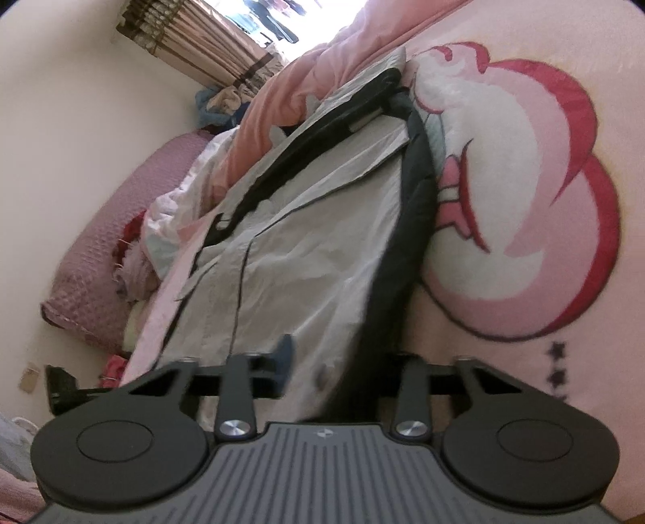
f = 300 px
Relative to the camera, the purple pillow seen at <113, 242> sits at a depth of 137.6 cm.
Relative to the camera, point <181, 228> sits at a depth of 104.1 cm.
Relative to the camera, the crumpled pink quilt seen at <290, 101> sits at a depth of 82.2 cm.
Relative to the camera, point <518, 249> sits at a depth of 12.8 cm.
Relative to the camera, point <447, 205> sits at a depth of 18.0 cm.
Relative to the camera, point <380, 512> sits at a depth of 3.6 cm.
In the real scene, the crumpled pink quilt seen at <290, 101> and point <181, 228> are separated by 60.6 cm, point to point.
The range from the camera to point <209, 228> is 64.4 cm.
